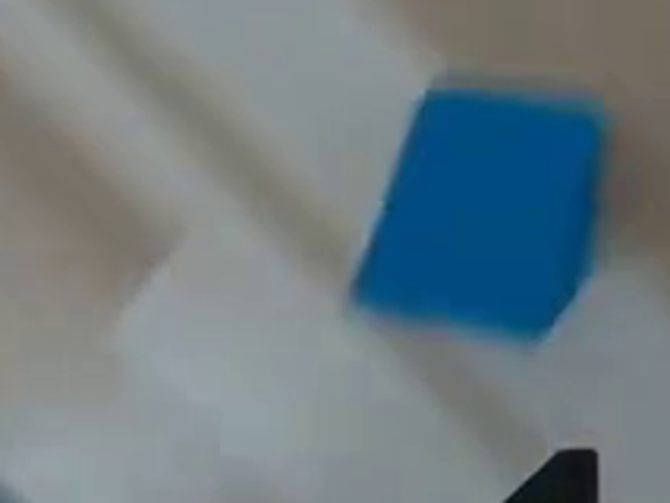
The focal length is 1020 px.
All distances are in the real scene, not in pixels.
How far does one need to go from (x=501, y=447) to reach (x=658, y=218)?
5.5 cm

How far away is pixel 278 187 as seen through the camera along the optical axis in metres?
0.191

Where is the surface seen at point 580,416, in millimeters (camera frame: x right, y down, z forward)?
(43, 29, 177)

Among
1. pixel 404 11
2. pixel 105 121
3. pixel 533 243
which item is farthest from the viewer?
pixel 105 121

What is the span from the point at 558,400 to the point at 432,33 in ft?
0.218

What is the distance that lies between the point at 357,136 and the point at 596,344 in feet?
0.177

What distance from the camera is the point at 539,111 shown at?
0.146 metres

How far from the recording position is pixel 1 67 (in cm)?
21.0

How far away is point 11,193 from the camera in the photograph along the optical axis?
8.63 inches

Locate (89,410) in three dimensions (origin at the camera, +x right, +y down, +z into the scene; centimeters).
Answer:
(-4.9, 3.4, 23.1)

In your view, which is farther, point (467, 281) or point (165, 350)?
point (165, 350)

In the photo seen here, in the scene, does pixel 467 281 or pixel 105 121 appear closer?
pixel 467 281

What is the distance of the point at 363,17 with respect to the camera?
6.77 inches

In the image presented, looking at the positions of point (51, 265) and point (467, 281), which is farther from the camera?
point (51, 265)

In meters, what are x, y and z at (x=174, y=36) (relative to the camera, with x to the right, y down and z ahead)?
(-0.026, -0.037, 0.190)

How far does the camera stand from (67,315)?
224mm

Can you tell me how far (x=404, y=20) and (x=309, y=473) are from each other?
0.093 metres

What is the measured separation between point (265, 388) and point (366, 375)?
2.3 centimetres

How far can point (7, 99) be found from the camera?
0.694ft

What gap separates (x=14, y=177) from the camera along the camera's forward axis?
0.218 meters

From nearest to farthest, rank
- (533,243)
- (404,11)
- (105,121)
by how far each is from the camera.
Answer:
(533,243), (404,11), (105,121)

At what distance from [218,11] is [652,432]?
103mm

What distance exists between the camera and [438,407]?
0.623 feet
